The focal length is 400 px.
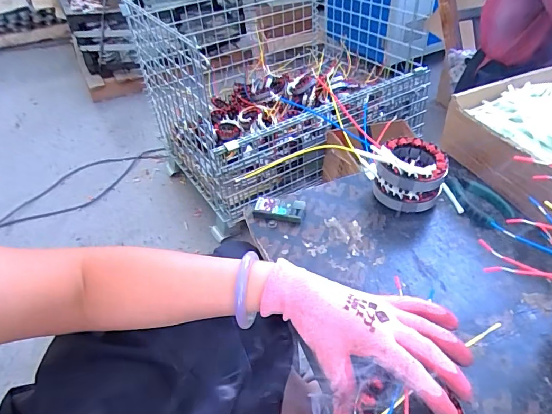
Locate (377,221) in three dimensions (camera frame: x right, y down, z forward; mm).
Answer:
(132, 18, 523)

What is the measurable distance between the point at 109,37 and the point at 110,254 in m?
2.11

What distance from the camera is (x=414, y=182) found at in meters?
0.49

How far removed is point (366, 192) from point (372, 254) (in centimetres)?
11.0

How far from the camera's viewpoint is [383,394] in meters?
0.33

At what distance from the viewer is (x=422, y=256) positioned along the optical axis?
0.48m

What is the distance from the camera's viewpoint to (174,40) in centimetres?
121.4

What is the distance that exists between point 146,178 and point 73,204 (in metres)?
0.29

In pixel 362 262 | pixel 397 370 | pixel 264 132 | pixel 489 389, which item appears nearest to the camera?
pixel 397 370

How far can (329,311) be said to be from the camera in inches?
13.15

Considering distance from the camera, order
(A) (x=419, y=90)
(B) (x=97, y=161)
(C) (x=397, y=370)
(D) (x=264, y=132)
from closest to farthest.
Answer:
1. (C) (x=397, y=370)
2. (D) (x=264, y=132)
3. (A) (x=419, y=90)
4. (B) (x=97, y=161)

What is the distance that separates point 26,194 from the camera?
5.390 ft

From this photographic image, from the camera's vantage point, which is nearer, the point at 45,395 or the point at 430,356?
the point at 430,356

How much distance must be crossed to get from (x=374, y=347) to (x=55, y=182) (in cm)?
168.1

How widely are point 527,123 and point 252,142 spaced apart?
29.32 inches

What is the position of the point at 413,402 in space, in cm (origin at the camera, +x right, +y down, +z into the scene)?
(12.1, 17.1, 34.8)

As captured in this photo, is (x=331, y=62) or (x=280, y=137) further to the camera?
(x=331, y=62)

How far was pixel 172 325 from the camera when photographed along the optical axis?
1.242ft

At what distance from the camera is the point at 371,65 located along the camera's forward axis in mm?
1527

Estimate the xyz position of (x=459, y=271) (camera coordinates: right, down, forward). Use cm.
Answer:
(21.1, 7.5, 45.8)

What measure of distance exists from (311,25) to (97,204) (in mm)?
1133

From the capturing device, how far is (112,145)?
1.87 metres

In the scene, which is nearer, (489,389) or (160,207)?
(489,389)
